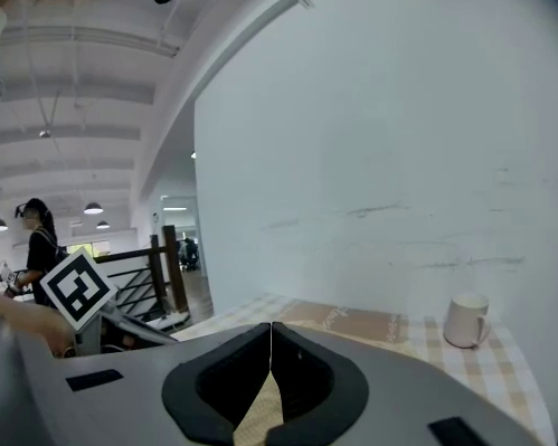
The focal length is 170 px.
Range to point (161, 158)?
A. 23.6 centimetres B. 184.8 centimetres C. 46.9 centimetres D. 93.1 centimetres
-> B
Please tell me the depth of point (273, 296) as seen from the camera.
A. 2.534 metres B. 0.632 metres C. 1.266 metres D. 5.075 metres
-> B
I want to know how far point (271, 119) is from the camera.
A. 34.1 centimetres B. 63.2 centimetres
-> B
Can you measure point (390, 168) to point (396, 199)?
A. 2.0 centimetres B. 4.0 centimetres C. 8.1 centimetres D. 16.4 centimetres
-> C
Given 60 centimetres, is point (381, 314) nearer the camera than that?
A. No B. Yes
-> B
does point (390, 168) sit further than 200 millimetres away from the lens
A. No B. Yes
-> B
